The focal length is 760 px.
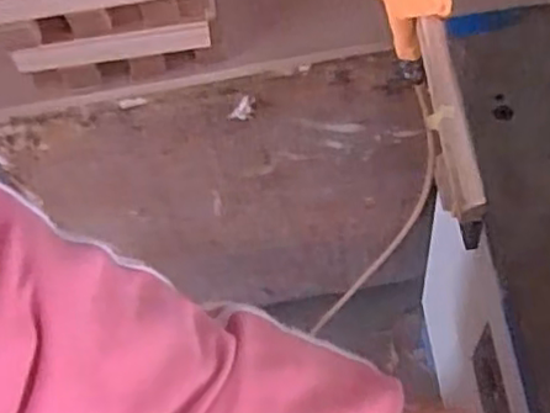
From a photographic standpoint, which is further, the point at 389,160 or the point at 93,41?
the point at 389,160

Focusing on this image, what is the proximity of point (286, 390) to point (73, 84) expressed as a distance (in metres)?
0.44

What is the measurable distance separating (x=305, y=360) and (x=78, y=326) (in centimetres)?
11.0

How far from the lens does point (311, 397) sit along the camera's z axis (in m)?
0.34

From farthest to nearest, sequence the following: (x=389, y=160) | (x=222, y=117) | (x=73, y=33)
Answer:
(x=389, y=160), (x=222, y=117), (x=73, y=33)

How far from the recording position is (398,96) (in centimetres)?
76.9

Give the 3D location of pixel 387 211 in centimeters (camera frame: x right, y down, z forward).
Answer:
(14.9, 0.7, 99.7)

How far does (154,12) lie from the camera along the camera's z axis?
0.63m

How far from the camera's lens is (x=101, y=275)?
0.32 meters

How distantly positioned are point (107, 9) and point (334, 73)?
213mm

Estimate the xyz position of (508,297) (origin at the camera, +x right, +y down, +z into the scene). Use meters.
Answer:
(0.153, 0.060, 0.484)

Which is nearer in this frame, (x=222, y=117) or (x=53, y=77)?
(x=53, y=77)

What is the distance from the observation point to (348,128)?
2.670ft

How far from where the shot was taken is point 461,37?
22.66 inches

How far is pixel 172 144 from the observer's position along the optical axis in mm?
788

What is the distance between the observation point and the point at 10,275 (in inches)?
10.80

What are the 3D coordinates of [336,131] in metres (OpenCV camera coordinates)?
(0.066, -0.080, 0.813)

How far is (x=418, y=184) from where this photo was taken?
0.94 meters

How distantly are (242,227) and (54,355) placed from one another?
690 millimetres

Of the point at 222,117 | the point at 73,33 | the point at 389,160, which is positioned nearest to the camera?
the point at 73,33

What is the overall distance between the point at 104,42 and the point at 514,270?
1.244ft

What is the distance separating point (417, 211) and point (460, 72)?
18.37 inches

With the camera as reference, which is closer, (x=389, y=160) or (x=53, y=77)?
(x=53, y=77)
